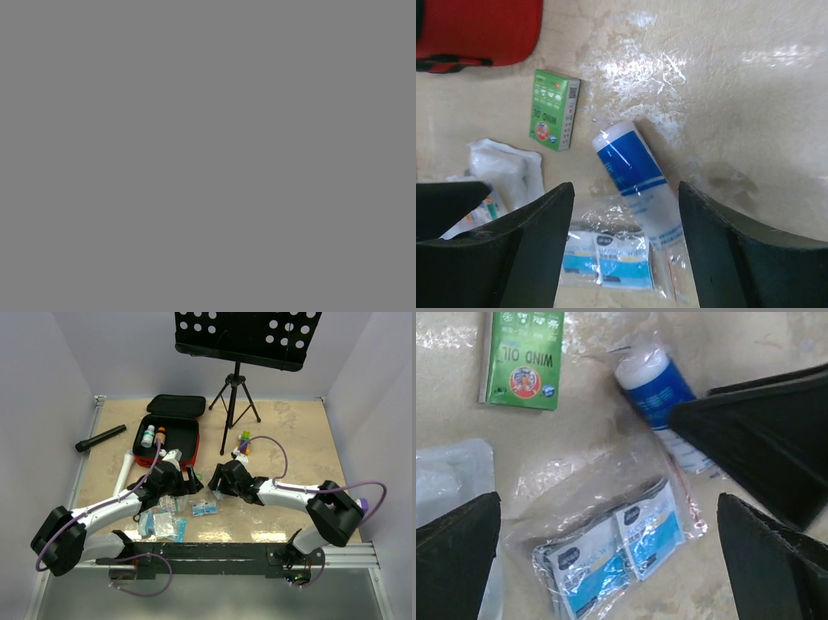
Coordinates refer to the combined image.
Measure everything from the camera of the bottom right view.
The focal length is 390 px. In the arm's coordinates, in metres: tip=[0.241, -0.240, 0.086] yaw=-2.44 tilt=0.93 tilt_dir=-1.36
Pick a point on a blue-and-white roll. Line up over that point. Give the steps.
Blue-and-white roll: at (652, 390)
Spot straight below the gripper: (538, 475)
Offset right in the image ~ 0.055 m
Offset up in the image ~ 0.046 m
Image right, in the arm's axes = (cos(yaw), sin(yaw)) = (cos(-2.44), sin(-2.44)) = (-0.764, -0.645)
Image up, in the arm's axes = (-sin(yaw), cos(yaw)) = (0.645, -0.764)
Move = offset right * image right + offset up * image up = 0.055 * (-0.764, -0.645) + 0.046 * (0.645, -0.764) = (-0.012, -0.071) m
Target = tip + move = (0.241, -0.240) + (-0.012, -0.071) = (0.229, -0.311) m
Distance to move = sqrt((-0.012)**2 + (-0.071)**2) = 0.072 m
Lined up already (within 0.02 m)? 0.072 >= 0.02, so no
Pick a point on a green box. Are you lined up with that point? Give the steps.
Green box: at (523, 345)
Spot straight below the gripper: (538, 475)
Offset right in the image ~ -0.013 m
Offset up in the image ~ 0.066 m
Image right, in the arm's axes = (cos(yaw), sin(yaw)) = (cos(-2.44), sin(-2.44)) = (-0.764, -0.645)
Image up, in the arm's axes = (-sin(yaw), cos(yaw)) = (0.645, -0.764)
Move = offset right * image right + offset up * image up = -0.013 * (-0.764, -0.645) + 0.066 * (0.645, -0.764) = (0.053, -0.042) m
Target = tip + move = (0.241, -0.240) + (0.053, -0.042) = (0.294, -0.282) m
Distance to move = sqrt(0.053**2 + (-0.042)**2) = 0.068 m
Lined up (within 0.02 m)? 0.068 >= 0.02, so no
